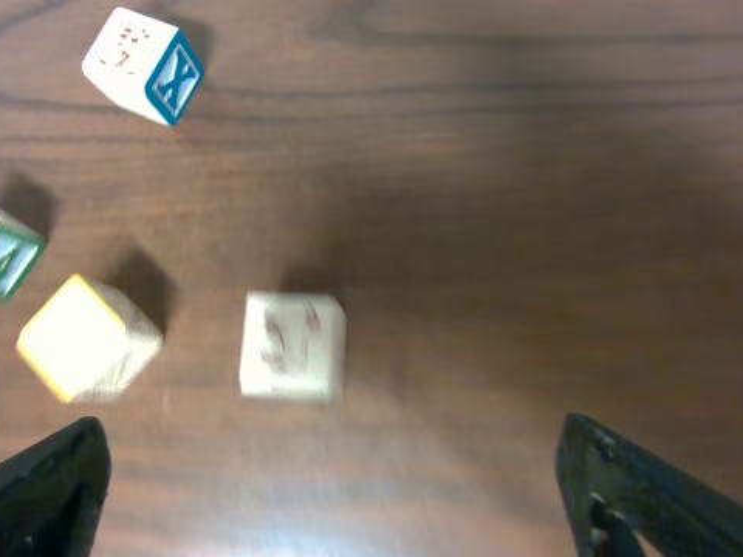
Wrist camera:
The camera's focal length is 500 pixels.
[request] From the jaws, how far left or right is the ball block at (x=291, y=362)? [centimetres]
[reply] left 1.0cm
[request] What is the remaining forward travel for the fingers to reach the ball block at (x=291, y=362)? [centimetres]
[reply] 6.1cm
